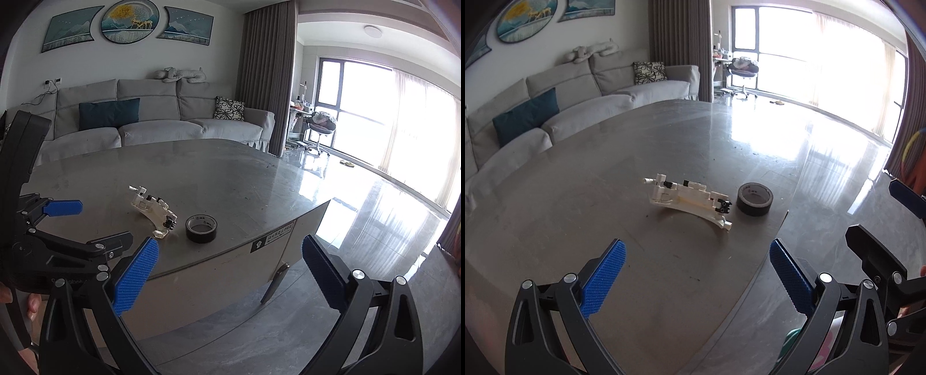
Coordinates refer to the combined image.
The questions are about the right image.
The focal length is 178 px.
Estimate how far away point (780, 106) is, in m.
2.52
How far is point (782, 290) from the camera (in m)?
0.49
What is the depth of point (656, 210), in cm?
23.0
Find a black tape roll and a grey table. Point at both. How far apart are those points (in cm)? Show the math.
Black tape roll: at (754, 199), depth ≈ 22.4 cm
Grey table: at (580, 201), depth ≈ 24.3 cm
Difference across the image ≈ 26.4 cm
Depth difference = 24.3 − 22.4 = 1.9 cm
Distance = √(difference across the image² + depth difference²) = √(26.4² + 1.9²) = 26.5 cm
